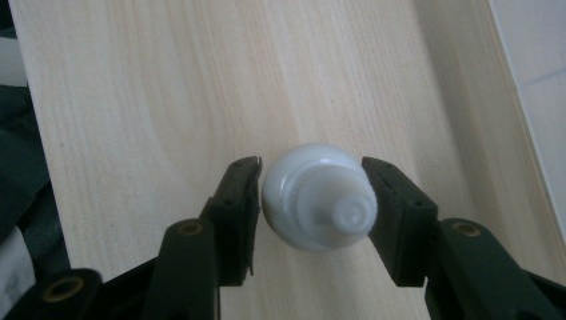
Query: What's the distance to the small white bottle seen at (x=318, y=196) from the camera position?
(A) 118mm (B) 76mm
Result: (B)
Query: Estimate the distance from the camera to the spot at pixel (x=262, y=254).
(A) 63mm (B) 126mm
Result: (B)
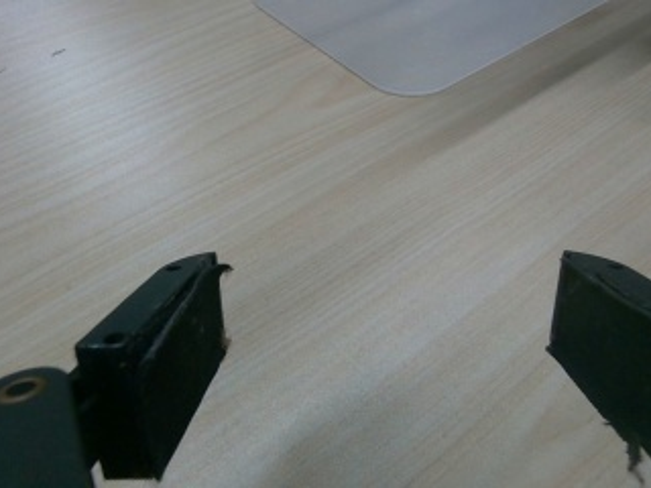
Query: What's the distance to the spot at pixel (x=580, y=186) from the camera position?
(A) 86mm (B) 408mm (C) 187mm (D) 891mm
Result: (C)
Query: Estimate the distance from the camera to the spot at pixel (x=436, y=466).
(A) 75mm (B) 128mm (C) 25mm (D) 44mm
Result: (B)
